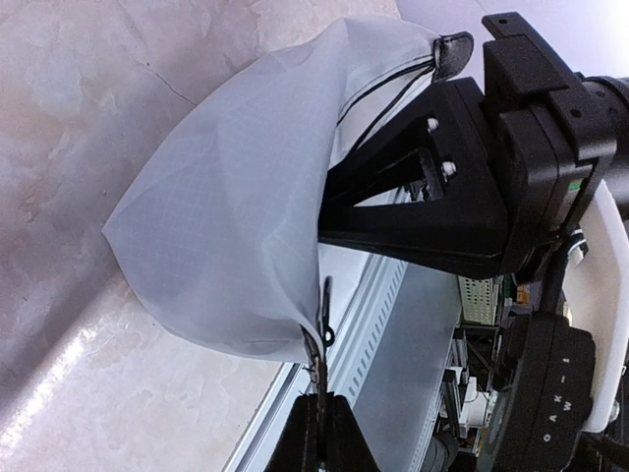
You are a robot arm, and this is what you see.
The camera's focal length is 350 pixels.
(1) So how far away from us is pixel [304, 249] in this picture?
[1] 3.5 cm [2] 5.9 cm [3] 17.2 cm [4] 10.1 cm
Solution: 4
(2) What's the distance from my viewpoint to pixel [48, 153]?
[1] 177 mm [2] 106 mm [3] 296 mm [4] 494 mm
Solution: 2
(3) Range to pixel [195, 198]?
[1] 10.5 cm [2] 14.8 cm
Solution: 1
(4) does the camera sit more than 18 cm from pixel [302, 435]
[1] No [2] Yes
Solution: 1
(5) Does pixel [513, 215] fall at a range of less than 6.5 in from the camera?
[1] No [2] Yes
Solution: 2
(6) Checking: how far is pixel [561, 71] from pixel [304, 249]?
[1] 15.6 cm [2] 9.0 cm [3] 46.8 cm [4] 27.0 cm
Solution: 2
